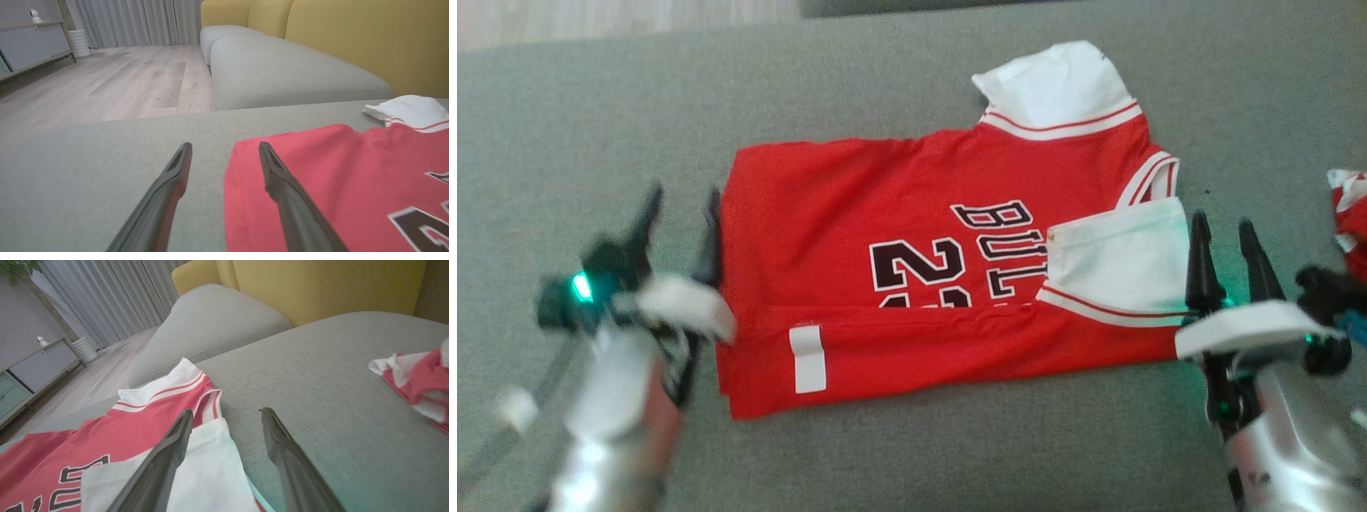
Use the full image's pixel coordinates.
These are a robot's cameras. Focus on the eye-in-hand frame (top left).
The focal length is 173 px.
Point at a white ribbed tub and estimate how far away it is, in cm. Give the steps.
Pixel: (79, 42)
Edges: (76, 29), (82, 55)
Size in the image = √((82 - 76)² + (55 - 29)²) = 27 px
Actual size ≈ 33.9 cm
Distance from the camera = focal length · actual size / size in the image = 173 · 33.9 / 27 = 217.2 cm
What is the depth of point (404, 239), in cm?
12.7
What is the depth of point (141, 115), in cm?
104.1
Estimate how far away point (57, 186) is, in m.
0.183
